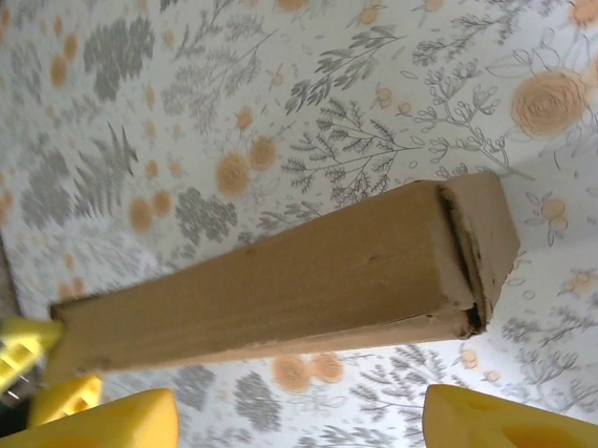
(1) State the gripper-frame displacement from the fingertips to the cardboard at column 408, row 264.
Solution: Right: 1.4 inches, up: 0.5 inches, forward: 1.8 inches.
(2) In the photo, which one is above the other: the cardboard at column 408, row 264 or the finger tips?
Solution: The cardboard at column 408, row 264.
